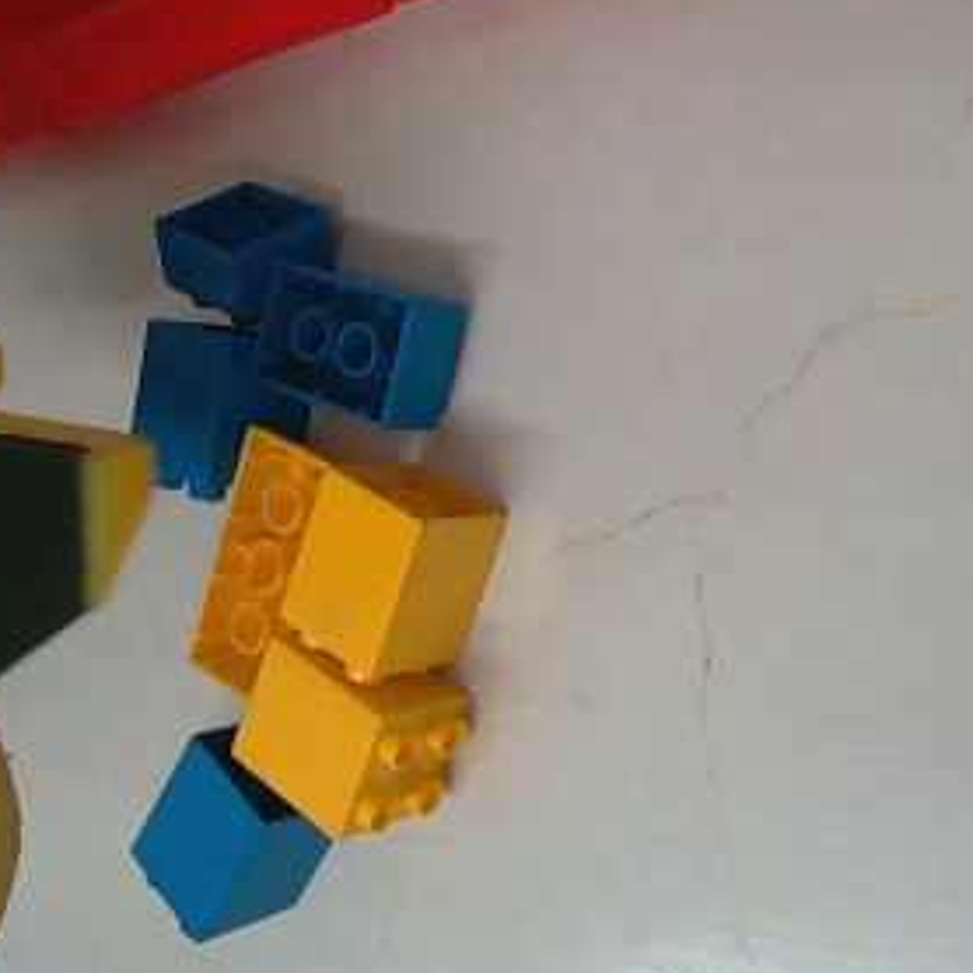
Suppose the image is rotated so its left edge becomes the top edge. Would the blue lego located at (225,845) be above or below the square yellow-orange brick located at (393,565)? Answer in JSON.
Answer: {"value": "above"}
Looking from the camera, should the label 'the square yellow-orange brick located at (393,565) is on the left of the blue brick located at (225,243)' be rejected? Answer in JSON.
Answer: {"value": "yes"}
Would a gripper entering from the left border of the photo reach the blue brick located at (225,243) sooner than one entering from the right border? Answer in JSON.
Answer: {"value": "yes"}
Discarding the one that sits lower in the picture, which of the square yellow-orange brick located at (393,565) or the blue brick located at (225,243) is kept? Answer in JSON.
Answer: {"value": "the blue brick"}
